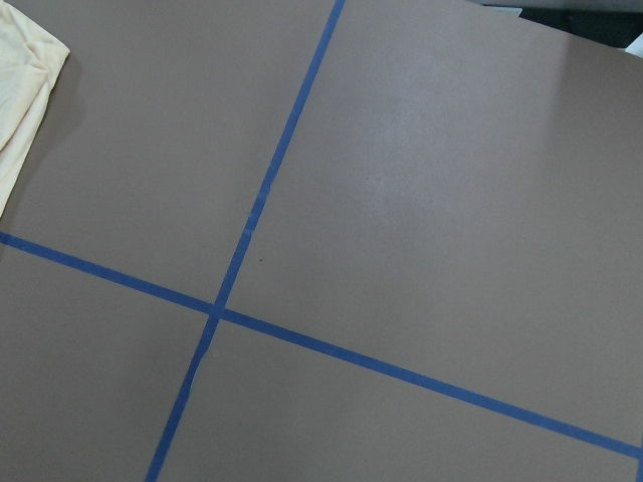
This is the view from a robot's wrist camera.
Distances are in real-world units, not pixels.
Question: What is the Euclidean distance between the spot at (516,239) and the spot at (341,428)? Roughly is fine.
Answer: 24 centimeters.

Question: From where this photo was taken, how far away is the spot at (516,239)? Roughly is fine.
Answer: 45 centimeters.

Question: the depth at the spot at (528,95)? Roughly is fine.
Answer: 48 centimeters.

